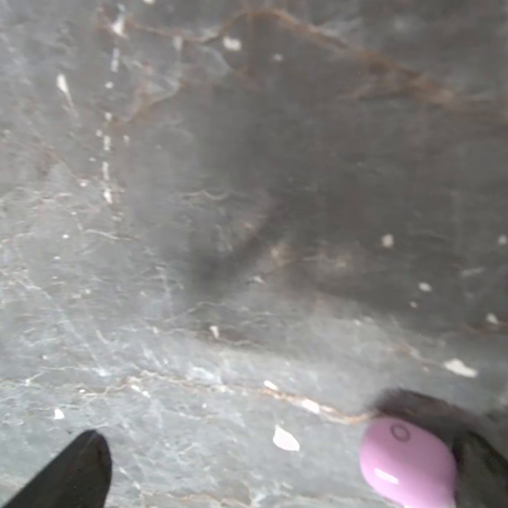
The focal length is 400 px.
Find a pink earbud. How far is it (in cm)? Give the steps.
Pixel: (404, 457)
Opposite edges: (388, 498), (438, 439)
Size in pixels = √((438 - 388)² + (498 - 439)²) = 77 px
Physical size ≈ 1.7 cm
Depth = focal length · physical size / size in pixels = 400 · 1.7 / 77 = 8.8 cm
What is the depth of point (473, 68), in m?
0.066
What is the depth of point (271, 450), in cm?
12.0
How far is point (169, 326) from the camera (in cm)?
11.6
